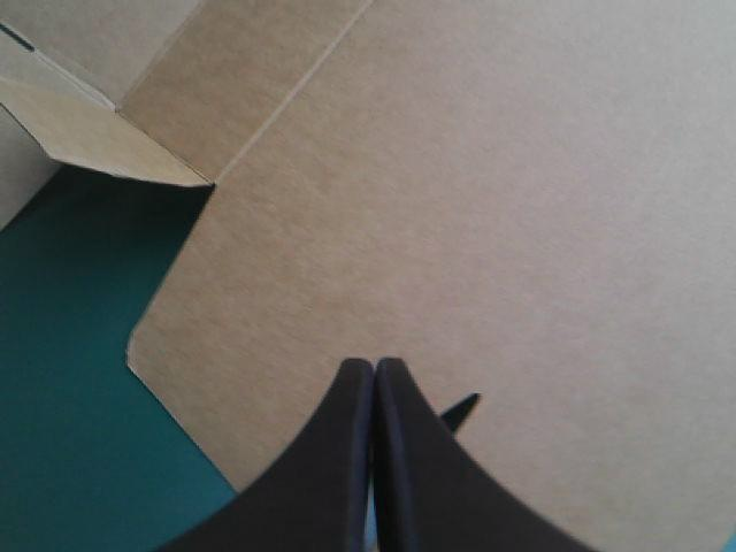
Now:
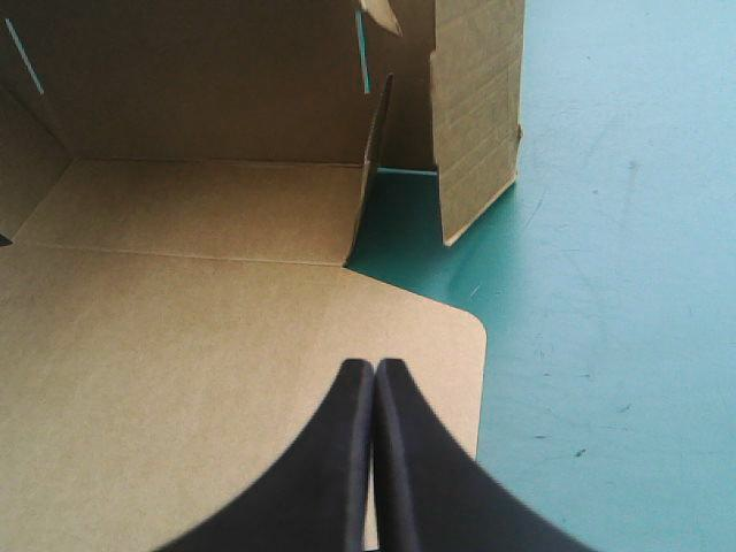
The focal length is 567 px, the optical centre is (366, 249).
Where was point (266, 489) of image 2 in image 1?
on the gripper
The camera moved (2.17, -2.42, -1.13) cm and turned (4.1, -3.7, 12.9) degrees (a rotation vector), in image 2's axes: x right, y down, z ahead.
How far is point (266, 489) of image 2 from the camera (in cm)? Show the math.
In image 1: it moves with the camera, so can't triangulate
Depth ~ 7.2 cm
